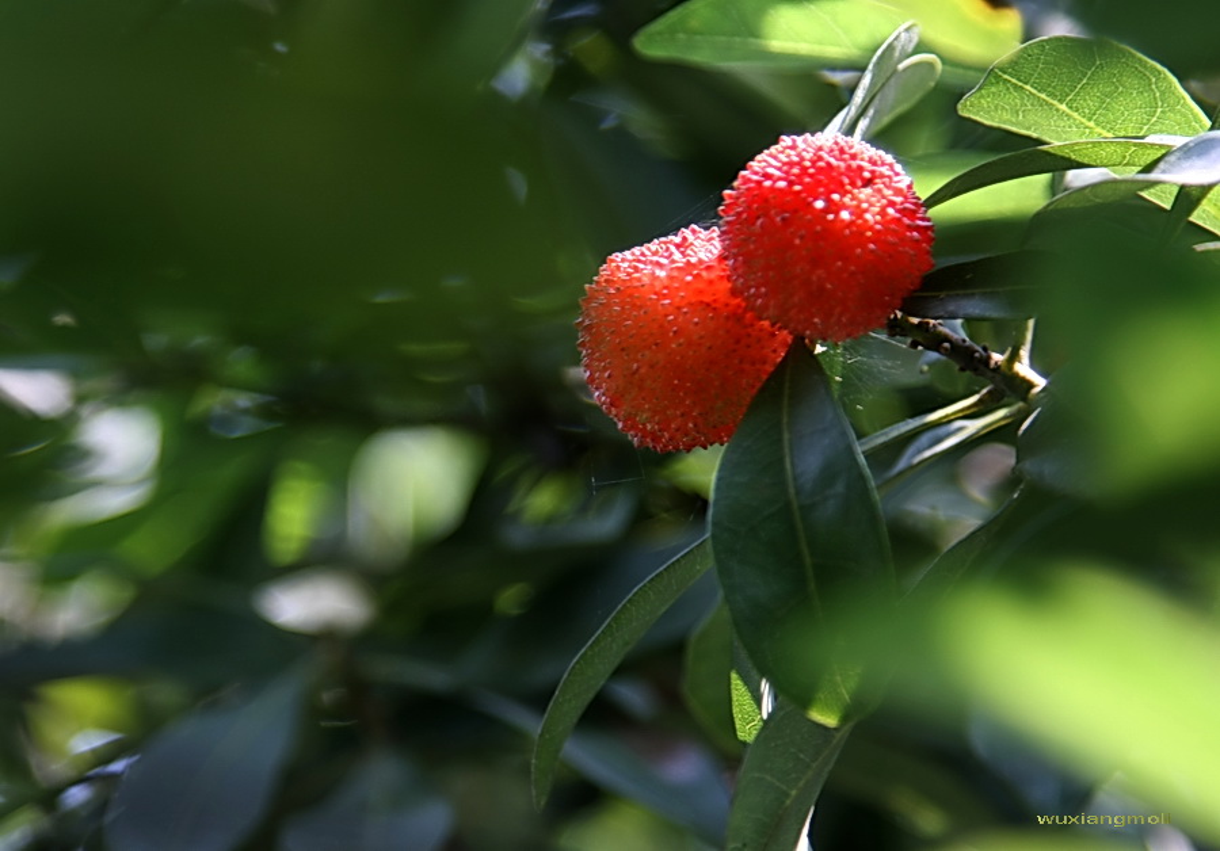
Question: Is the large red fruit seen at 673,343 farther from the camera than point 126,87, or is it the other way around? Return JSON.
Answer: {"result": "large red fruit seen at 673,343"}

Question: Along the viewing direction, how far away is the fruit stem seen at 971,355 (cm)? Return JSON.
Answer: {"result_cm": 21.0}

Question: point 816,412 vs point 1166,21, which is further away
Return JSON.
Answer: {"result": "point 816,412"}

Question: depth of the glossy green leaf seen at 797,537
Give it in cm. Return JSON.
Answer: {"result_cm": 18.8}

Question: Where along the depth axis is point 907,263, counting from the camera (cm)? Return JSON.
Answer: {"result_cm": 19.9}

